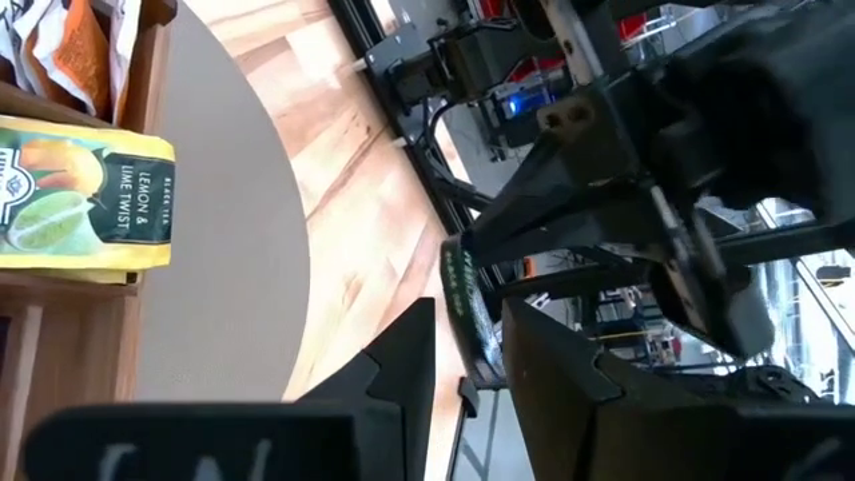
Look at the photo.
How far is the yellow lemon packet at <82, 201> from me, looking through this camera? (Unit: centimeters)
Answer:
17.7 centimetres
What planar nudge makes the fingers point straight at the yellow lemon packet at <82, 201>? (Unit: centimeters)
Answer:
Left 15.5 centimetres; up 1.2 centimetres
